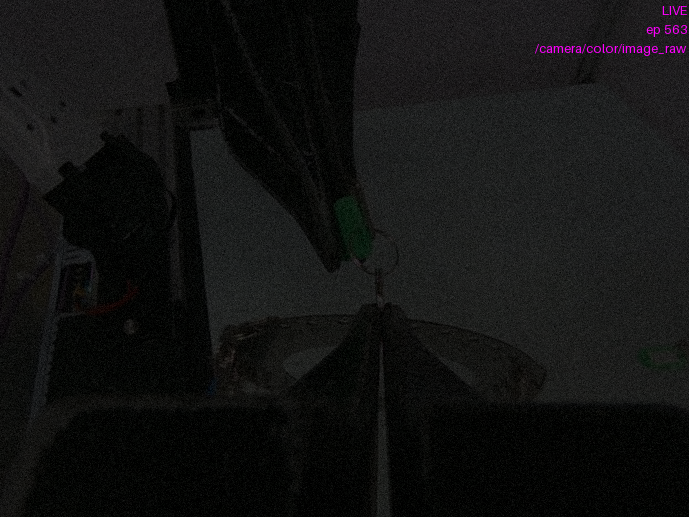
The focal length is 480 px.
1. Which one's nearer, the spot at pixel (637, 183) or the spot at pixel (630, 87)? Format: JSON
{"answer": "spot at pixel (637, 183)"}
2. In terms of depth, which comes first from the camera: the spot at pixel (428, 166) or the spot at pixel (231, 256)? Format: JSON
{"answer": "spot at pixel (231, 256)"}
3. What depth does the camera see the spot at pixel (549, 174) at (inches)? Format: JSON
{"answer_in": 25.4}
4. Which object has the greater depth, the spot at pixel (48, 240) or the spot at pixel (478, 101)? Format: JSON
{"answer": "spot at pixel (478, 101)"}
